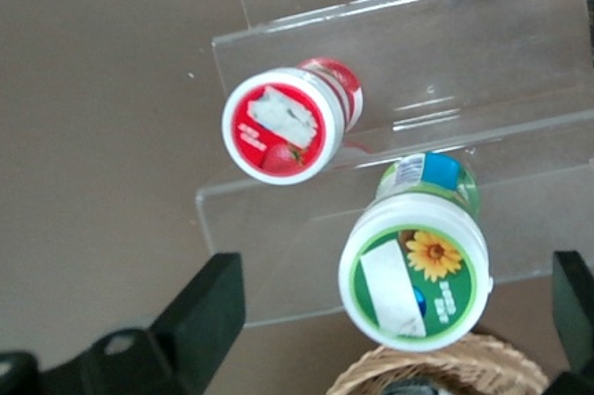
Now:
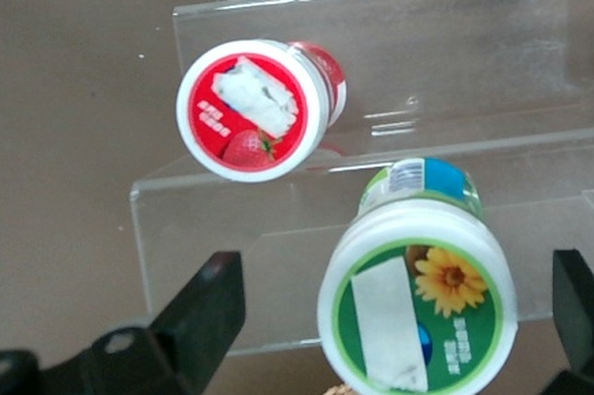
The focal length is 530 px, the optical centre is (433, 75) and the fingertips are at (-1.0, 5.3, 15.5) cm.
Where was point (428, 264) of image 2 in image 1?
[415, 243]
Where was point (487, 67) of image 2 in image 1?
[483, 63]
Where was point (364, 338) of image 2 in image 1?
[374, 300]
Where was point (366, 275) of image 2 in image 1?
[370, 254]
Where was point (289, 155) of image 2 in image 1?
[314, 160]
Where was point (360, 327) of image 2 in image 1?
[371, 292]
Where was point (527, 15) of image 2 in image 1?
[514, 14]
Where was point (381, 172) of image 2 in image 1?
[391, 167]
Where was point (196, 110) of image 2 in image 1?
[237, 131]
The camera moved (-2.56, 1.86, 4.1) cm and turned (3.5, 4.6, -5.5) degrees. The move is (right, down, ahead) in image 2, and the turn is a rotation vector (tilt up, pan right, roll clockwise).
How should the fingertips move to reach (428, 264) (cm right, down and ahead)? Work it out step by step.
Same point in image 1: (415, 243)
Lens distortion: small
Without the rotation = (415, 243) rotated by (-3.5, -4.6, 5.5) degrees = (353, 276)
Disparity in x = 353 − 428 = -75 px
Pixels from centre = 353 − 433 = -80 px
Depth = (focal length × move right − pixels from centre × move ahead) / disparity = (530 × (-2.56) − (-80) × 4.1) / (-75) = (-1356.8 − (-328)) / (-75) = -1028.8 / (-75) = 13.7 cm
Right of the camera = (x − centre x) × depth / focal length = (428 − 433) × 13.7 / 530 = -0.1 cm
Down from the camera = (y − centre y) × depth / focal length = (264 − 75) × 13.7 / 530 = 4.9 cm
From the fingertips = (right, down, depth) − fingertips = (-0.1, 4.9, 13.7) − (-1.0, 5.3, 15.5) = (0.9, -0.4, -1.8) cm
Between the fingers? yes
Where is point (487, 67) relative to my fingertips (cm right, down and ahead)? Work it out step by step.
Same point in image 1: (483, 63)
Lens distortion: small
Without the rotation = (483, 63) rotated by (-3.5, -4.6, 5.5) degrees = (440, 98)
Disparity in x = 440 − 487 = -47 px
Pixels from centre = 440 − 433 = 7 px
Depth = (focal length × move right − pixels from centre × move ahead) / disparity = (530 × (-2.56) − 7 × 4.1) / (-47) = (-1356.8 − 28.7) / (-47) = -1385.5 / (-47) = 29.5 cm
Right of the camera = (x − centre x) × depth / focal length = (487 − 433) × 29.5 / 530 = 3.0 cm
Down from the camera = (y − centre y) × depth / focal length = (67 − 75) × 29.5 / 530 = -0.4 cm
From the fingertips = (right, down, depth) − fingertips = (3.0, -0.4, 29.5) − (-1.0, 5.3, 15.5) = (4.0, -5.7, 14.0) cm
Between the fingers? no
